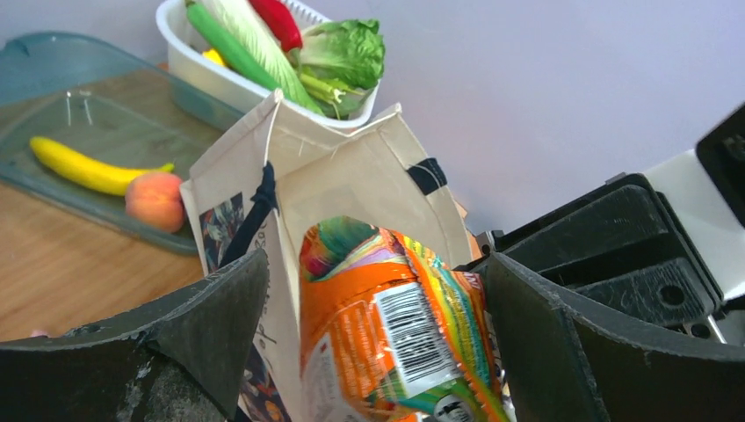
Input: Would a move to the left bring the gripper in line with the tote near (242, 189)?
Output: Yes
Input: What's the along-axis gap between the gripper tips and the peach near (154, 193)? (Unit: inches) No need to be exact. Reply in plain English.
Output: Along where the gripper points, the separation between its tips and the peach near (154, 193) is 9 in.
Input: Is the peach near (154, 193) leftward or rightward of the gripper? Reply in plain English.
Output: To bring the tool in line with the peach near (154, 193), nudge it left.
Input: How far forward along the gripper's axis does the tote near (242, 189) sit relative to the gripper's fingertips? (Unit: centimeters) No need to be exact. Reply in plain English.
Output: To be level with the tote near (242, 189), the gripper must still advance 15 cm.
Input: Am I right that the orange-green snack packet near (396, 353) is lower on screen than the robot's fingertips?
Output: Yes.
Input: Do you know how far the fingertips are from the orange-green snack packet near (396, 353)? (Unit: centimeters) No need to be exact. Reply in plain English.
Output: Measured from the fingertips, the orange-green snack packet near (396, 353) is 4 cm away.
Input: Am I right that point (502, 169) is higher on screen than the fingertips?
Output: Yes.
